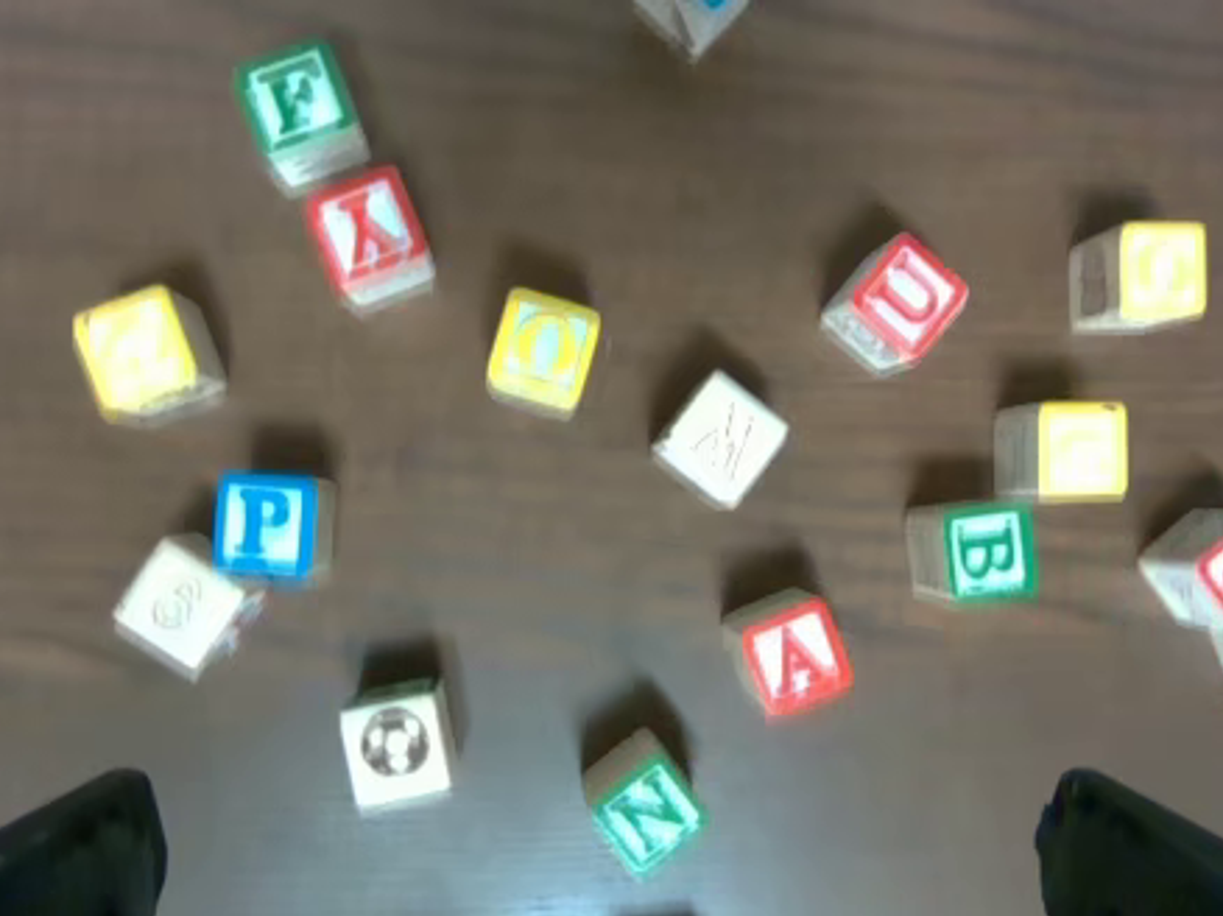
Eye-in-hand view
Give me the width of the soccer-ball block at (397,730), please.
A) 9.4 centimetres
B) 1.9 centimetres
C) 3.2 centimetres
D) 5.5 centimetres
C)
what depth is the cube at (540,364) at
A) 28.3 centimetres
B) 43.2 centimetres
A)
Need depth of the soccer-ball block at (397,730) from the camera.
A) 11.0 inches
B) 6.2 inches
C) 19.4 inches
A)
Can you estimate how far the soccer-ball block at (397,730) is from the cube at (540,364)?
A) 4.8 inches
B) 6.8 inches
A)
